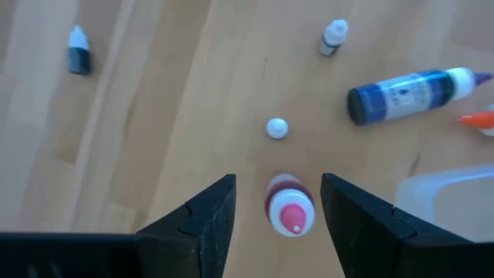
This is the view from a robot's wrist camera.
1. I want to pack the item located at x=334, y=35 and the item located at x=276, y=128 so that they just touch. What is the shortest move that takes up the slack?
approx. 0.077m
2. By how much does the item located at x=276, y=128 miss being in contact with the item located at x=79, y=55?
approx. 0.193m
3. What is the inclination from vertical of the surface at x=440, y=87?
approx. 81 degrees
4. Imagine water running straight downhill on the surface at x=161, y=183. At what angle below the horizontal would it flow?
approx. 0 degrees
